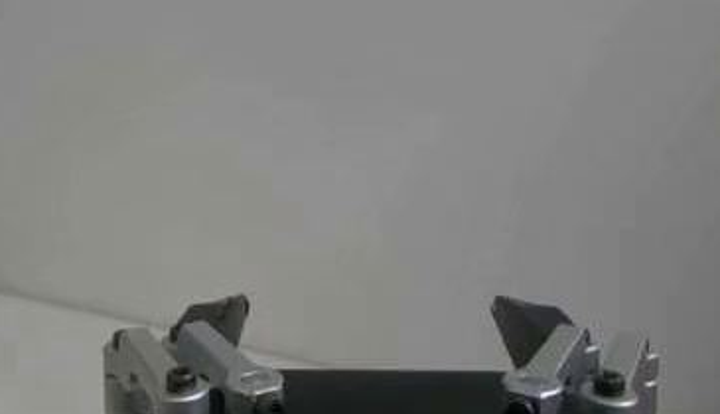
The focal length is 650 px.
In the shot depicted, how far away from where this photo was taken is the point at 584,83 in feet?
1.635

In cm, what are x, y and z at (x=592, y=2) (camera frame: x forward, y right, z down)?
(48.6, 17.7, -15.6)

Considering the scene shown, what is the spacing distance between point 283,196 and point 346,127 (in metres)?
0.080

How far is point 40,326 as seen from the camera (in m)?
0.540

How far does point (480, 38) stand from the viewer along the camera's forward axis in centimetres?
50.2

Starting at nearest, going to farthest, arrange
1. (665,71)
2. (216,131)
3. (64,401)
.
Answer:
(64,401) < (665,71) < (216,131)

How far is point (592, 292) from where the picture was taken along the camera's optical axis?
529mm

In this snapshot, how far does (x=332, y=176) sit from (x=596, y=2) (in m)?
0.247

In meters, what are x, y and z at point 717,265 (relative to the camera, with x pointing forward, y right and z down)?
(0.512, 0.277, 0.044)

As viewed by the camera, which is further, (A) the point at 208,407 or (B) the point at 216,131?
(B) the point at 216,131

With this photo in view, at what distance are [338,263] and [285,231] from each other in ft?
0.172

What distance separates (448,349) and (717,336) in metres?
0.210

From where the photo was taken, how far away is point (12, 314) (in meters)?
0.550

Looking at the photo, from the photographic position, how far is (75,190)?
566 millimetres

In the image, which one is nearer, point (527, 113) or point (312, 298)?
point (527, 113)

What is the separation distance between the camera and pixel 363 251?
21.51 inches

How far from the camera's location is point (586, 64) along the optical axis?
1.625 ft

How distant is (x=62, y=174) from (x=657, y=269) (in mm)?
507

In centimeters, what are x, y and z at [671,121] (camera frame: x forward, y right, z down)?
(49.5, 23.8, -6.6)

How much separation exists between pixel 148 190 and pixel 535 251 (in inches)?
13.02

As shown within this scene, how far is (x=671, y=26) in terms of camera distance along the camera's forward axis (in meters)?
0.482

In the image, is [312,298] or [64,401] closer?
[64,401]

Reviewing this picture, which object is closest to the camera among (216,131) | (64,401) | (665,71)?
(64,401)
